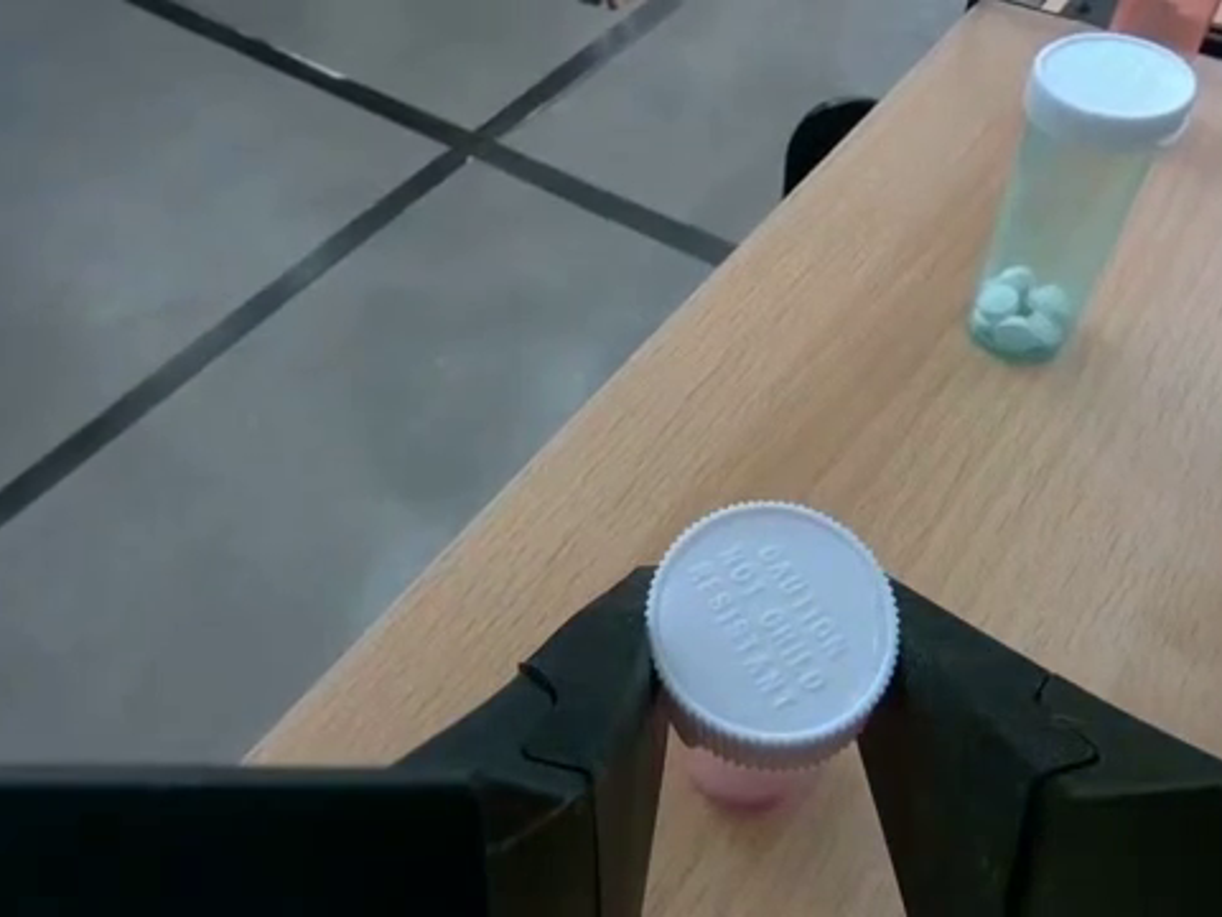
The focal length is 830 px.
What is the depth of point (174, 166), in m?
1.905
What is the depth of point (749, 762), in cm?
8.2
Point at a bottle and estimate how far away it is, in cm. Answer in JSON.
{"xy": [772, 615], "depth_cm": 8.5}
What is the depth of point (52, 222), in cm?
181.0
